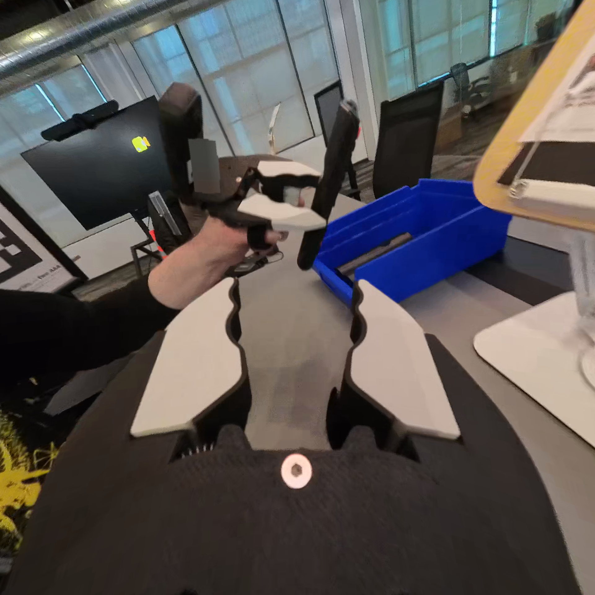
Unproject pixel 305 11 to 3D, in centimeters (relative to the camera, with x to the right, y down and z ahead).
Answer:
(11.7, -442.9, 386.3)

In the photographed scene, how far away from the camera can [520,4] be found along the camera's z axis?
12.963 feet

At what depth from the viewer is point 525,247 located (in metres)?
0.409

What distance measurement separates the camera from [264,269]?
2.323 ft

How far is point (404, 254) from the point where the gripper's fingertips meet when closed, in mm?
262

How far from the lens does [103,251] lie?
13.865ft

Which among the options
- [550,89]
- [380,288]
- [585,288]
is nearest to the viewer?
[550,89]

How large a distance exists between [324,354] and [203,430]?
0.322 m

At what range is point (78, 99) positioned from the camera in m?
3.693

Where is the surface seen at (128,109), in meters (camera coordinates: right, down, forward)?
(-1.926, -2.141, 2.838)

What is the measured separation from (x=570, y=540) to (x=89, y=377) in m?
0.762

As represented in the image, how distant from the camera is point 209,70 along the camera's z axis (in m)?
3.944

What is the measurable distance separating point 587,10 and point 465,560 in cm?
39.5

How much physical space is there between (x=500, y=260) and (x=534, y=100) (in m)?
0.241

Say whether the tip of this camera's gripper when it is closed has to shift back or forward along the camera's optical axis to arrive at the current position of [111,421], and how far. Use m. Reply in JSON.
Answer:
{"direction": "back", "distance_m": 0.083}

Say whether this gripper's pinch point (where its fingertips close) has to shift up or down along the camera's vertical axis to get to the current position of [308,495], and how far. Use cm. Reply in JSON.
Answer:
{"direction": "down", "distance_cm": 4.5}

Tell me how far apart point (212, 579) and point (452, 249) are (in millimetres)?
436

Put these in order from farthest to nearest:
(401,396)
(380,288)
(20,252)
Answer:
(20,252) > (380,288) > (401,396)

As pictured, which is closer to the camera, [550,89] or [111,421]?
[111,421]

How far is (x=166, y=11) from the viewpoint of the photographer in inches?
122.03

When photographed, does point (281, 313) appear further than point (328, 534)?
Yes

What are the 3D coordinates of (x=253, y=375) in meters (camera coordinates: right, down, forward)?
(-0.068, 0.121, 0.391)

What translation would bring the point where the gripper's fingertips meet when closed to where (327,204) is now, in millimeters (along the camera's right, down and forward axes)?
(30, -84, 105)

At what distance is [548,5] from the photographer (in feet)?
12.454

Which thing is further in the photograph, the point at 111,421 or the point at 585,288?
the point at 585,288

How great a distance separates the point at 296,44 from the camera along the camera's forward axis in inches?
158.65

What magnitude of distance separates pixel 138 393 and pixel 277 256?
907mm
